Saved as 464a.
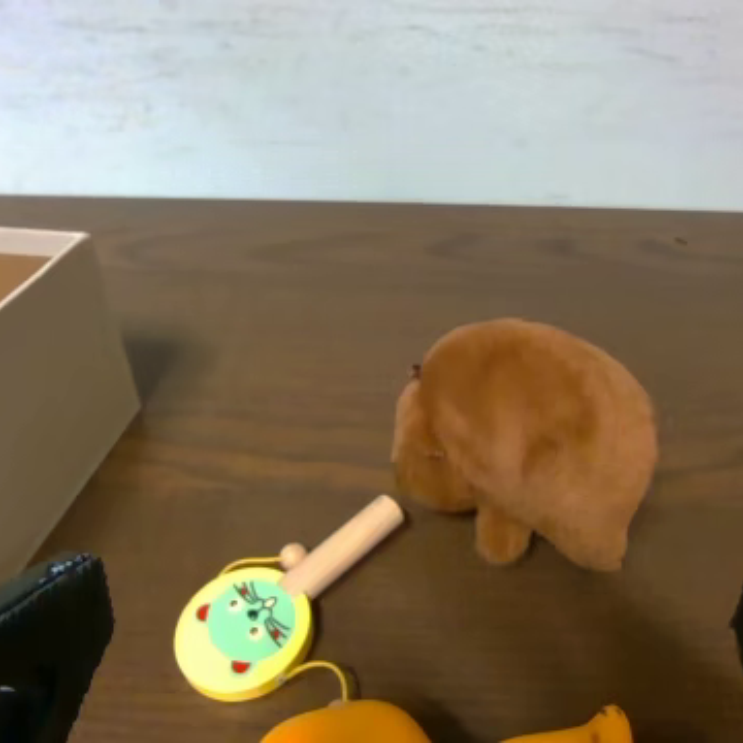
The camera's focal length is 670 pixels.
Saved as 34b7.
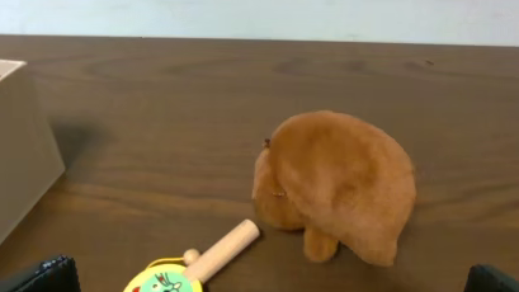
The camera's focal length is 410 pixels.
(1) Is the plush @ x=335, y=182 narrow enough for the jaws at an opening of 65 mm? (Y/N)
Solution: N
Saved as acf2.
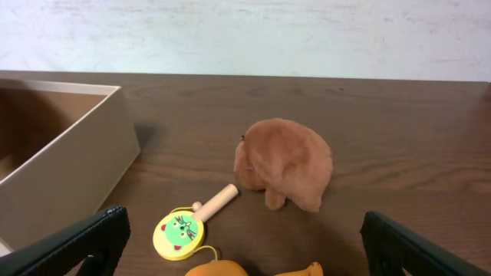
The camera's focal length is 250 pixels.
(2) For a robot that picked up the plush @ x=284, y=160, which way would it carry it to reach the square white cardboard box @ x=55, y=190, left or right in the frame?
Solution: left
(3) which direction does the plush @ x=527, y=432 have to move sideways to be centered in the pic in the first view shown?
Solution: left
